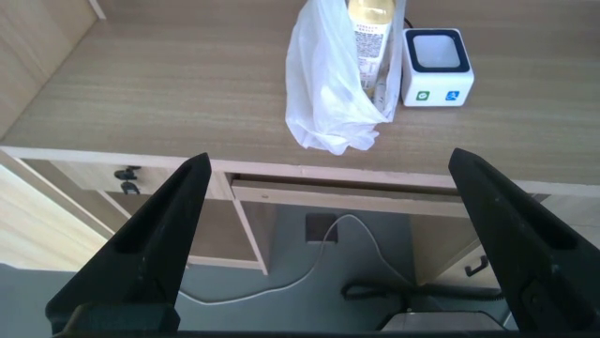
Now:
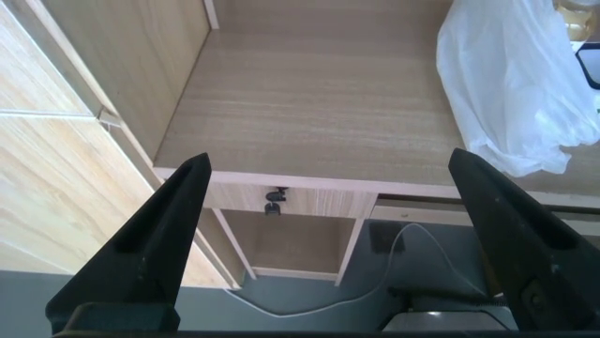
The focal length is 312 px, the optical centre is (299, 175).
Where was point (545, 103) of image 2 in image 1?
[329, 81]
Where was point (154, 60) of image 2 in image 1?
out of view
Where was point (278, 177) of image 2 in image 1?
[115, 156]
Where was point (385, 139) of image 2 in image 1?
[226, 120]
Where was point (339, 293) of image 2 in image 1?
[267, 281]
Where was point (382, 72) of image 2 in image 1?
[247, 59]
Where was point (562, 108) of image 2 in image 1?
[340, 85]
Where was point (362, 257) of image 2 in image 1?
[294, 247]
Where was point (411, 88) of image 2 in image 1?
[269, 74]
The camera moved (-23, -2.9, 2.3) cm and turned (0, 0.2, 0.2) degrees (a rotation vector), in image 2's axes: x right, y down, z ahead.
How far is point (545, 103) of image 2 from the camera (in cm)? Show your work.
Match in image 1: (329, 81)
Lens distortion: small
Without the rotation = (329, 81) rotated by (0, -0.2, -0.2) degrees = (328, 81)
Disparity in x = 328 - 545 = -217 px
Pixels from centre = 328 - 299 = 29 px
Depth = (focal length * move right - pixels from centre * move ahead) / disparity = (312 * (-23) - 29 * 2.3) / (-217) = (-7176 - 66.7) / (-217) = -7242.7 / (-217) = 33.4 cm
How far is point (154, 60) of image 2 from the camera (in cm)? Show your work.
Match in image 1: out of view, so can't triangulate
Depth by eye ~ 40.0 cm
